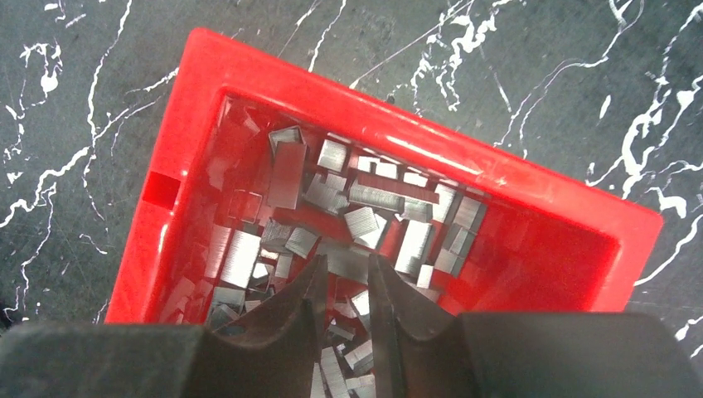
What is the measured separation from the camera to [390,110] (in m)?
0.079

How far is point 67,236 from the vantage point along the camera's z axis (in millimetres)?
153

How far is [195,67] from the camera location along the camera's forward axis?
0.073 meters

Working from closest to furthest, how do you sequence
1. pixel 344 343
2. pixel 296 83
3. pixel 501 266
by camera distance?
pixel 296 83 → pixel 501 266 → pixel 344 343

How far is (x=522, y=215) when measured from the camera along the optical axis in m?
0.130

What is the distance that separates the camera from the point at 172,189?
77 millimetres

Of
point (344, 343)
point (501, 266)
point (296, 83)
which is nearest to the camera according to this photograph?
point (296, 83)

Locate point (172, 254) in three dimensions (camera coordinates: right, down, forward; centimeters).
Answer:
(-4.2, 1.2, 8.4)

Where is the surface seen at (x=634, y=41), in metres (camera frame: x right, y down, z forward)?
(0.126, -0.072, 0.159)

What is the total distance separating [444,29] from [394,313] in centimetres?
12.5

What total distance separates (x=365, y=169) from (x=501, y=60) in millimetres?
77

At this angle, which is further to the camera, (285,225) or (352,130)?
(285,225)

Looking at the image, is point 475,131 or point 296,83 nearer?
point 296,83

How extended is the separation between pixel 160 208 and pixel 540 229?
111 millimetres

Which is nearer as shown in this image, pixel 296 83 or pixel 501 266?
pixel 296 83

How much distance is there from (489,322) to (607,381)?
0.012 metres

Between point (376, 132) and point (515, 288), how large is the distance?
80mm

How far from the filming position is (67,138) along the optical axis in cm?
14.6

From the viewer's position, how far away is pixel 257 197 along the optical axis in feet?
0.497

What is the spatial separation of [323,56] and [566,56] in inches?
4.22

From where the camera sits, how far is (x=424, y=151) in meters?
0.081

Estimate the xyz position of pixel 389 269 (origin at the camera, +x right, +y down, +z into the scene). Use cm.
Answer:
(1.2, 2.2, 11.7)

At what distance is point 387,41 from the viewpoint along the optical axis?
5.92 inches
